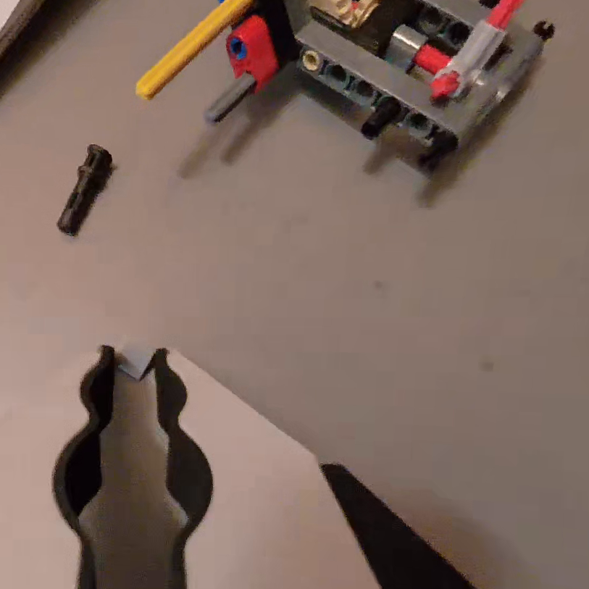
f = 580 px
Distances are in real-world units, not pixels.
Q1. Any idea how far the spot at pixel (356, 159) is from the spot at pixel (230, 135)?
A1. roughly 0.035m

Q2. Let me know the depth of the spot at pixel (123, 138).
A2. roughly 0.169m

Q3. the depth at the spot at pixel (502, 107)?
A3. roughly 0.195m

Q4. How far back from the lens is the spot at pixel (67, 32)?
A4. roughly 0.177m

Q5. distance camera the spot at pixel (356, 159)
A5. roughly 0.181m

